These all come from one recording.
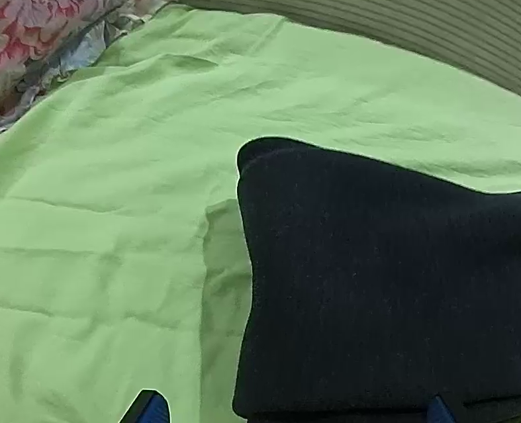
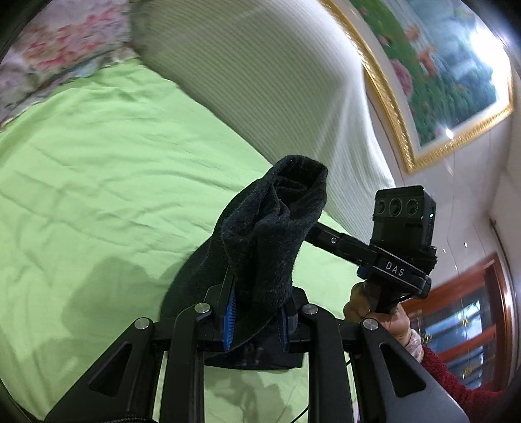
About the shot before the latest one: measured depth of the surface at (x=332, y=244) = 182 millimeters
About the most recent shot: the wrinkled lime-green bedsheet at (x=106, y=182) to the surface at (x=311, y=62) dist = 459 millimeters
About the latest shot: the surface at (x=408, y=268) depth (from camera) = 149 millimeters
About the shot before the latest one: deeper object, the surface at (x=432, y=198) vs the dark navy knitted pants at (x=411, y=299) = the surface at (x=432, y=198)
